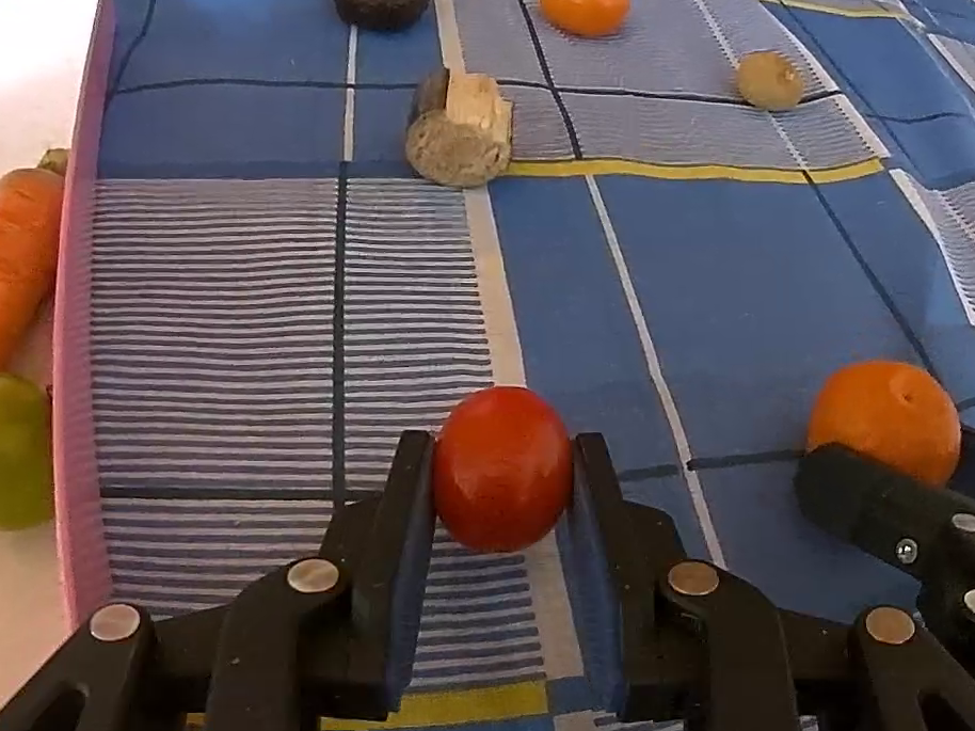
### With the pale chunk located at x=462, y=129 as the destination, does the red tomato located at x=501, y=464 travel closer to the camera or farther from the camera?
farther

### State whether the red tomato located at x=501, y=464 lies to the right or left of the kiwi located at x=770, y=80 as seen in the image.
left

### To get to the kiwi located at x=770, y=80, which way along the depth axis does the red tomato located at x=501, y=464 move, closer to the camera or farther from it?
farther

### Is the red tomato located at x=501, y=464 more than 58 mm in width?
no

